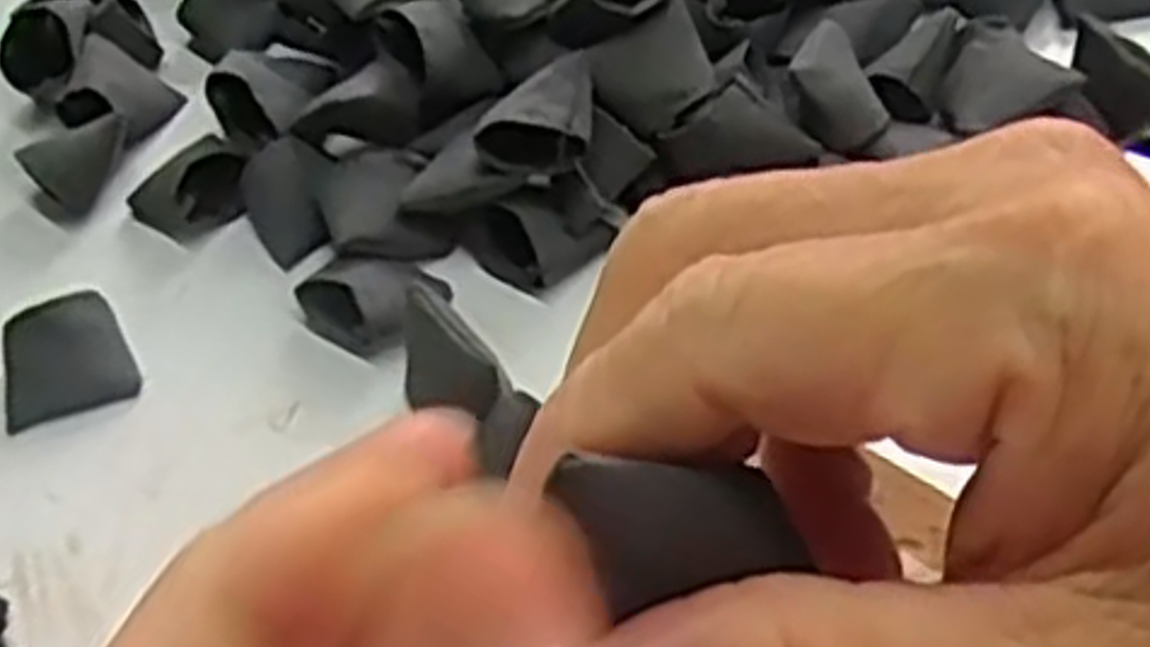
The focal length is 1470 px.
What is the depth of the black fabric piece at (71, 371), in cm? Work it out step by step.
Opposite edges: (4, 414), (141, 373)
Physical size ≈ 4.6 cm
Apparent size = √((141 − 4)² + (414 − 373)²) = 143 px
Distance from the camera = focal length × physical size ÷ apparent size = 1470 × 4.6 ÷ 143 = 47.3 cm
